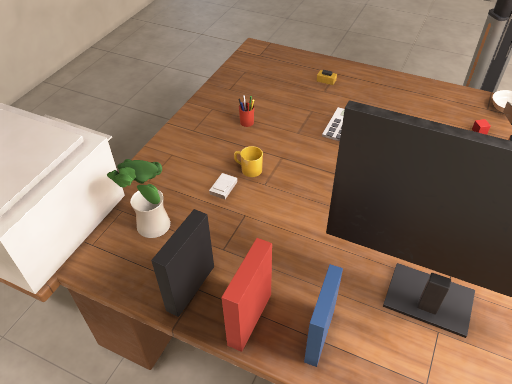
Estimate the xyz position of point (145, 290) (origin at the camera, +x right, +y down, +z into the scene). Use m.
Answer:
(-0.370, 0.330, 1.588)

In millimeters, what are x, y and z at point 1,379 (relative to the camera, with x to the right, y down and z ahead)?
(-1162, 856, 2164)

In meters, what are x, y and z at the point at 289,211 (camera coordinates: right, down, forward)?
(0.129, 0.075, 1.823)

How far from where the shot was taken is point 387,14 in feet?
15.029

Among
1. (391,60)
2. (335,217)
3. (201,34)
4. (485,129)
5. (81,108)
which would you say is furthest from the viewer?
(201,34)

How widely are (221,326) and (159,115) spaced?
2.334 metres

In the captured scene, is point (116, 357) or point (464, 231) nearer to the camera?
point (464, 231)

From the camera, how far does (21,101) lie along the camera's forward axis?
12.010 ft

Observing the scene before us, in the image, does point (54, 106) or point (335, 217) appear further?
point (54, 106)

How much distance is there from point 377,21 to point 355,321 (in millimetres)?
3702

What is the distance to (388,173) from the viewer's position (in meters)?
1.209

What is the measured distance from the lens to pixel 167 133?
215.9 cm

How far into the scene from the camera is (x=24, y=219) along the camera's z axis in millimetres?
1433

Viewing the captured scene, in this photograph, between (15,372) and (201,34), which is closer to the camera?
(15,372)

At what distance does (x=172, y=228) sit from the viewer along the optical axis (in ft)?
5.814

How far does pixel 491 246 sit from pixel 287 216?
2.500 ft

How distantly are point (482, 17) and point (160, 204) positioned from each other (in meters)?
4.154

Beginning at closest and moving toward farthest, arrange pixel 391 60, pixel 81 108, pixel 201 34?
pixel 81 108 → pixel 391 60 → pixel 201 34

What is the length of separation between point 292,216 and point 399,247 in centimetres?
51.7

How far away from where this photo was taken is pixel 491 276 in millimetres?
1293

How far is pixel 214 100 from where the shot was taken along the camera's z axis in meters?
2.331

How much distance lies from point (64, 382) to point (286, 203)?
131.8cm

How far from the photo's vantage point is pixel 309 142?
2.103m
